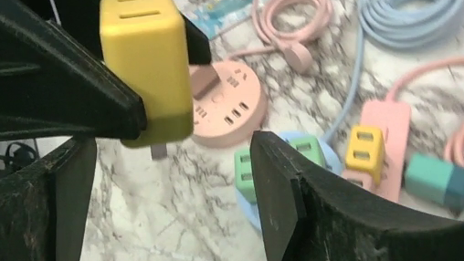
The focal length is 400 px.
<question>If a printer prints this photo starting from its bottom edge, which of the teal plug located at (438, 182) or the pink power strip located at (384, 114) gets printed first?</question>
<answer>the teal plug</answer>
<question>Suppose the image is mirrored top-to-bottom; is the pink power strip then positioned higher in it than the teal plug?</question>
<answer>no</answer>
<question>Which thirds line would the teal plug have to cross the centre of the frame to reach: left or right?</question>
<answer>left</answer>
